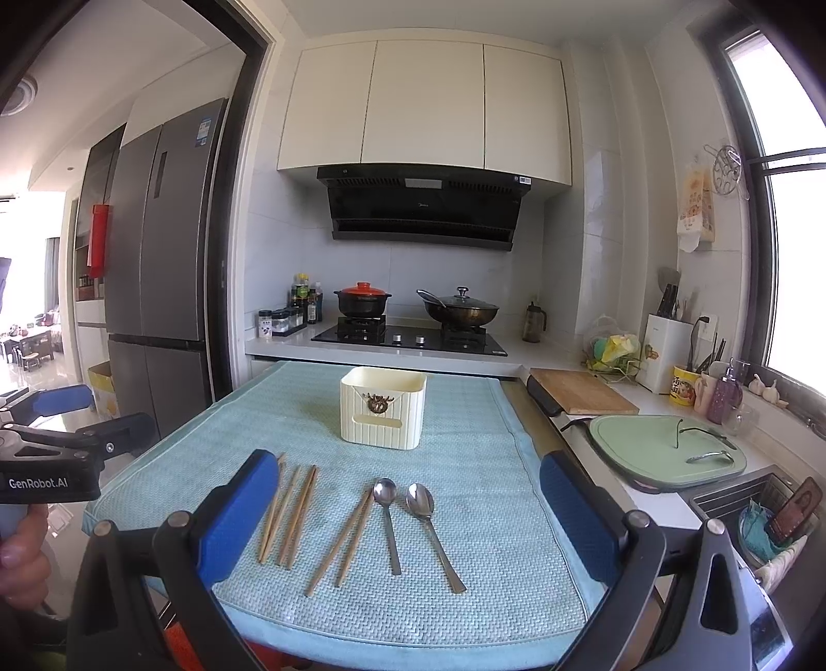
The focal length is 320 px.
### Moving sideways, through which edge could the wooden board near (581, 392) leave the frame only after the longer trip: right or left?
Left.

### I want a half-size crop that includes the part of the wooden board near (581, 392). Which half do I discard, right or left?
Left.

